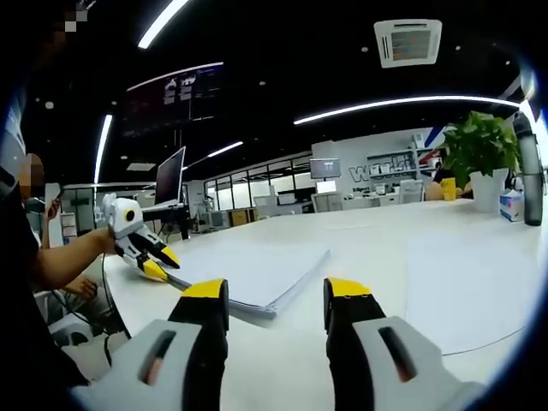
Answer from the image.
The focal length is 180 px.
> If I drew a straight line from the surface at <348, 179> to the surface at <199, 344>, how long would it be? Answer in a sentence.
The vector from the surface at <348, 179> to the surface at <199, 344> has a length of 5.545 metres.
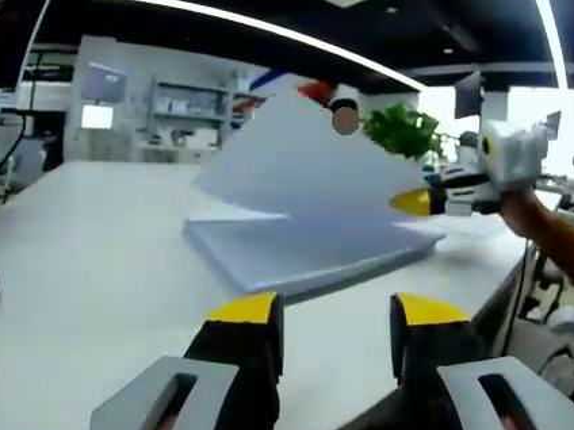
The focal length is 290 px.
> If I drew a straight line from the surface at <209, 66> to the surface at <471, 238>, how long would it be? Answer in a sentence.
The vector from the surface at <209, 66> to the surface at <471, 238> has a length of 5.691 metres.
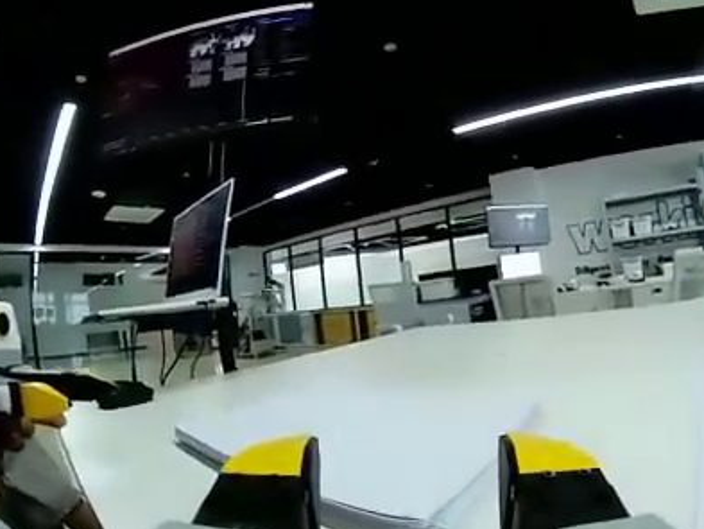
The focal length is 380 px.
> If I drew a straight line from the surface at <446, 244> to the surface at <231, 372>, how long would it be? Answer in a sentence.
The vector from the surface at <446, 244> to the surface at <231, 372> has a length of 4.960 metres.
